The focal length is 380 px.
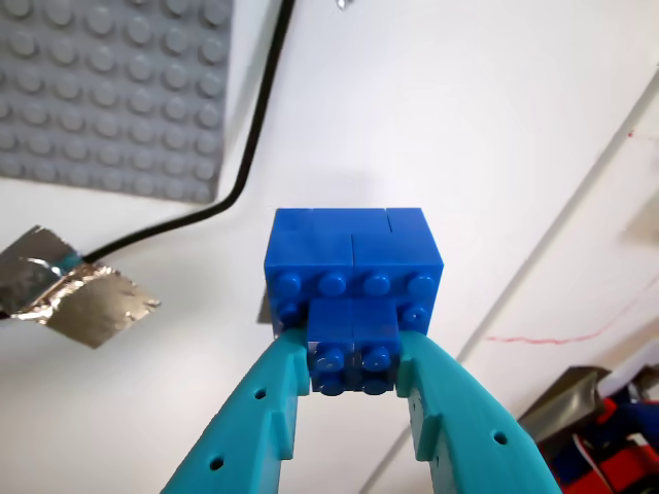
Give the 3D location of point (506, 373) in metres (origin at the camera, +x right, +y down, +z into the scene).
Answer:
(0.106, 0.058, 0.220)

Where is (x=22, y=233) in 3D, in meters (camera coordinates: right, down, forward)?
(-0.084, -0.011, 0.111)

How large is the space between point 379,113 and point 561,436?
0.269 m

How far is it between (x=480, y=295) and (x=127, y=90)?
149 millimetres

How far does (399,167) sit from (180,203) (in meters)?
0.067

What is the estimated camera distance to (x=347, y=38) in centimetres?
9.8

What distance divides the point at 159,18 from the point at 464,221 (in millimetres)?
111

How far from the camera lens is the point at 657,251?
178mm

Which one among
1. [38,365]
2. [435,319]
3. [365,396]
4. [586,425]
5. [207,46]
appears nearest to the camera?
[207,46]

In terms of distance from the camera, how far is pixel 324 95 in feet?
0.343

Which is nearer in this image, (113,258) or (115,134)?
(115,134)

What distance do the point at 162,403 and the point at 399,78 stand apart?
157mm

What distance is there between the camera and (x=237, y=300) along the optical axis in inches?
5.56

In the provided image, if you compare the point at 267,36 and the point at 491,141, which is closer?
the point at 267,36

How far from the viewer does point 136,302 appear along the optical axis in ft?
0.434

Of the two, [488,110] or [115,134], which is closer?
[115,134]

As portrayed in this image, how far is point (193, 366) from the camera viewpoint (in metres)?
0.160

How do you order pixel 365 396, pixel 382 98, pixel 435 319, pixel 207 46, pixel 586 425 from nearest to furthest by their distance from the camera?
pixel 207 46 → pixel 382 98 → pixel 435 319 → pixel 365 396 → pixel 586 425

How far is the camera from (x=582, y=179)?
0.465ft

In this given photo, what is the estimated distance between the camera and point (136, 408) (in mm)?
170

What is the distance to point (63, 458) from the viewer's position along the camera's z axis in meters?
0.181

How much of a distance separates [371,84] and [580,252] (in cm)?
12.2

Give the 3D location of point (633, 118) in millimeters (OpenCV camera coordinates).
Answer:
(106, -51, 131)
